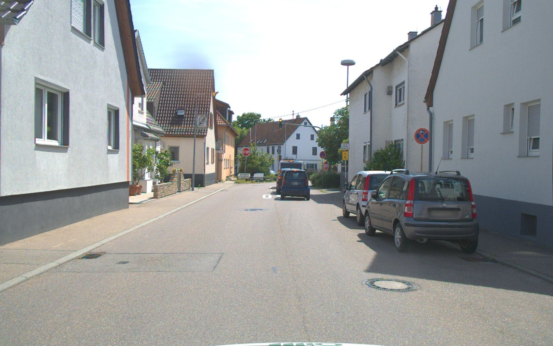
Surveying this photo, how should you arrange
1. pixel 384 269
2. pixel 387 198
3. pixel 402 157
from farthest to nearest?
pixel 402 157 → pixel 387 198 → pixel 384 269

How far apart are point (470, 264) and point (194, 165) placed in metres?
30.7

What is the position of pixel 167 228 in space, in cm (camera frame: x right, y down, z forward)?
(-297, 145, 1215)

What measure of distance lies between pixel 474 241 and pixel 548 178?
2.16 m

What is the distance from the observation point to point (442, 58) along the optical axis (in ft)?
50.4

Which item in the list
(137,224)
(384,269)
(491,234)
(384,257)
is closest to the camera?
(384,269)

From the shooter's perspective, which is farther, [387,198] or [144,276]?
[387,198]

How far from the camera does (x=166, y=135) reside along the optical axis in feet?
120

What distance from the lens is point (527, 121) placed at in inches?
417

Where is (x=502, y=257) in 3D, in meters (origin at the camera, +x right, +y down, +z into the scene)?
(4.05, 1.51, 8.48)

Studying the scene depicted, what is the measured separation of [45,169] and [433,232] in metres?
8.25

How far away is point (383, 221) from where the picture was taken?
10150 millimetres

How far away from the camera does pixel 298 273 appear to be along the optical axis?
6886 millimetres

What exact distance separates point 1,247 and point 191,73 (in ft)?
110

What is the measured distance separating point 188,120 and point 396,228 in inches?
1195

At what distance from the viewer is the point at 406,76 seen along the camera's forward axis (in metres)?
23.0

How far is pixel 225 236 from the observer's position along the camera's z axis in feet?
34.8

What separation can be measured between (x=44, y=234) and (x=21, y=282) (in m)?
4.25

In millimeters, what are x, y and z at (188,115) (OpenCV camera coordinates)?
(-7548, -4247, 37987)

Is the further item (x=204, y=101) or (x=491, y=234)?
(x=204, y=101)

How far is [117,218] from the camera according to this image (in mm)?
13622

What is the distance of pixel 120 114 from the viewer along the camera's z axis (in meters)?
15.5

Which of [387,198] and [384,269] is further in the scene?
[387,198]
